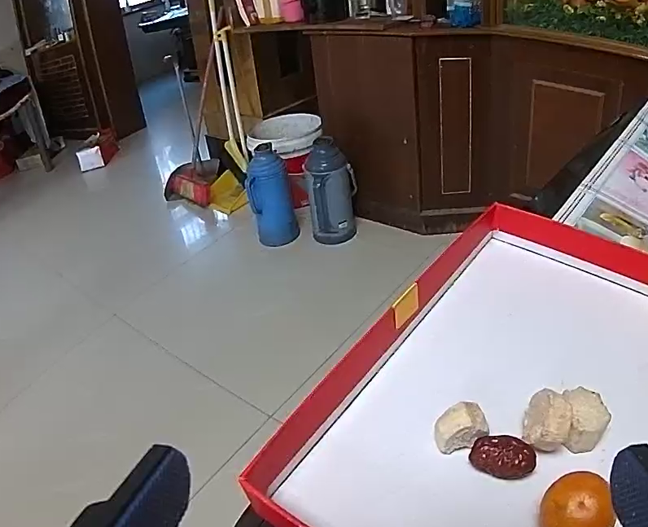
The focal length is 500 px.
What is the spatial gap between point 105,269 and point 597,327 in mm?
1927

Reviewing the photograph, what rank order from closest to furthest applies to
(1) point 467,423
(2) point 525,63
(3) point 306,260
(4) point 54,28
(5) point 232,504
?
(1) point 467,423, (5) point 232,504, (2) point 525,63, (3) point 306,260, (4) point 54,28

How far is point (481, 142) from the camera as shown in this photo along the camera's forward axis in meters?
1.562

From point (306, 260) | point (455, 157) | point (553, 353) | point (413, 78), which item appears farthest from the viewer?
point (306, 260)

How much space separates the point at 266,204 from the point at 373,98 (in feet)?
1.673

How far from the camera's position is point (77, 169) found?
116.41 inches

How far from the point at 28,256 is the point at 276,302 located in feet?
4.583

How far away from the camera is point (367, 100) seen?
1.599m

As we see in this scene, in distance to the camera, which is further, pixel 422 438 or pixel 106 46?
pixel 106 46

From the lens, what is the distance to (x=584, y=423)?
197 millimetres

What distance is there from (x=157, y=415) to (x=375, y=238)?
96.0cm

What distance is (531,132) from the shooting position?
143.3 centimetres

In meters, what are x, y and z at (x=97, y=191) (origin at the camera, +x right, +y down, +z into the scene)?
(-1.274, -0.419, 2.586)

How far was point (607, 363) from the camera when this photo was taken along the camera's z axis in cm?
24.8

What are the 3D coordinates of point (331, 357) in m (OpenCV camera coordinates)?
(0.019, 0.252, 1.340)

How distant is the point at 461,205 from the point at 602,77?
2.220 ft

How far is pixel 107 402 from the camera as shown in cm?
130.3

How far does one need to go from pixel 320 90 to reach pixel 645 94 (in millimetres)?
1074

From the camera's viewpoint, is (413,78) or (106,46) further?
(106,46)

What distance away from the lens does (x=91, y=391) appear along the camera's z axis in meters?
1.349

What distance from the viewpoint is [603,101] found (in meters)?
1.213

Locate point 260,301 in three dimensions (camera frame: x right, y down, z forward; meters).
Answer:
(-0.203, 0.118, 1.576)

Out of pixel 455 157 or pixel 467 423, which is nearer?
pixel 467 423
